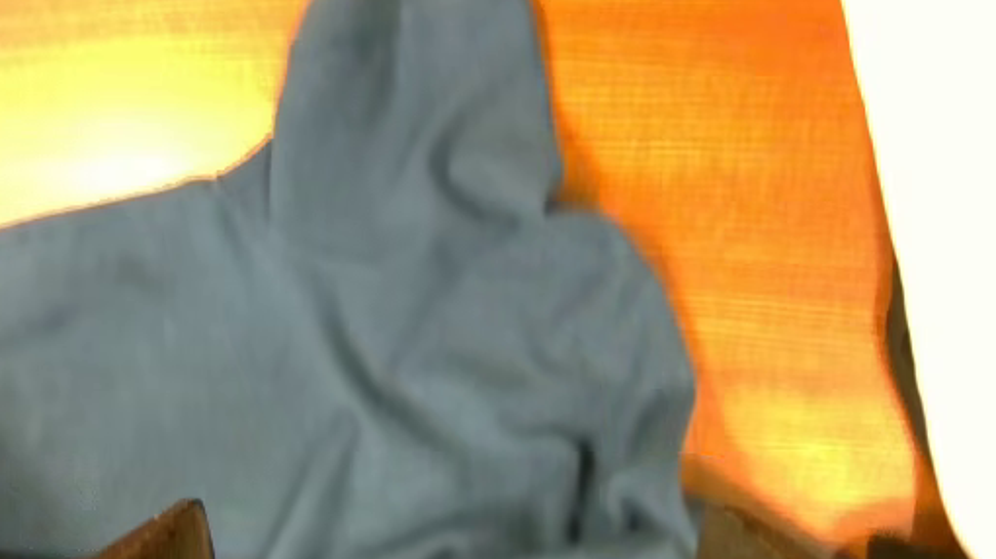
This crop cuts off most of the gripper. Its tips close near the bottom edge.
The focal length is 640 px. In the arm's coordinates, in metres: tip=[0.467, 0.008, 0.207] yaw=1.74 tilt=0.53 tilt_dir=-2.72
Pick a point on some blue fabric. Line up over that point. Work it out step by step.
Blue fabric: pixel (346, 344)
Where the gripper would land: (534, 411)
Gap right in the image ≈ -0.096 m
Gap up in the image ≈ 0.031 m
Image right, in the arm's axes = (cos(yaw), sin(yaw)) = (cos(1.74), sin(1.74)) = (-0.168, 0.986)
Image up, in the arm's axes = (-sin(yaw), cos(yaw)) = (-0.986, -0.168)
Move = gap right * image right + gap up * image up = -0.096 * (-0.168, 0.986) + 0.031 * (-0.986, -0.168) = (-0.014, -0.100) m
Goal = tip + move = (0.467, 0.008) + (-0.014, -0.100) = (0.453, -0.092) m
Distance to move = sqrt((-0.014)^2 + (-0.100)^2) = 0.101 m
Already lined up (within 0.02 m)? 0.101 >= 0.02, so no
